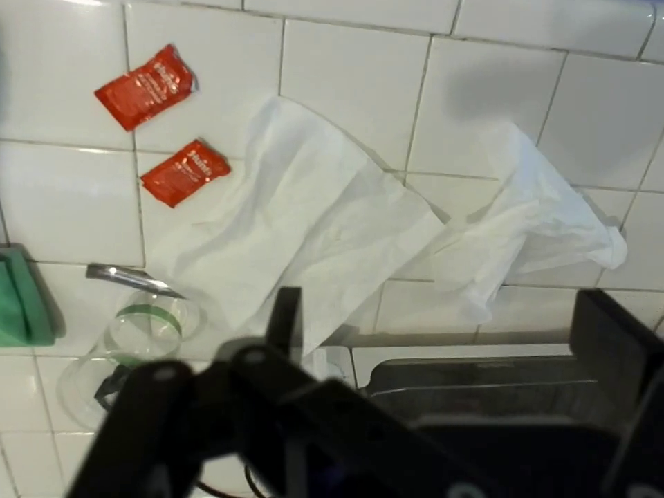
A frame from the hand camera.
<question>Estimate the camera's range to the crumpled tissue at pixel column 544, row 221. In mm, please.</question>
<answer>roughly 431mm</answer>
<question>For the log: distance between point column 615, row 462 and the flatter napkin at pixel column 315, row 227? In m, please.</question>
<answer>roughly 0.386m</answer>
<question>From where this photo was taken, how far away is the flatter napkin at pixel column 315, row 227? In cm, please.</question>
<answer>roughly 45.2cm</answer>
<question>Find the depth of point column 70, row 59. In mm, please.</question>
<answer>roughly 373mm</answer>
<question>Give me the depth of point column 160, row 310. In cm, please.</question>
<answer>roughly 45.2cm</answer>
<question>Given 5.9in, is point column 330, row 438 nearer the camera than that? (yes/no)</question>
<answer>yes</answer>
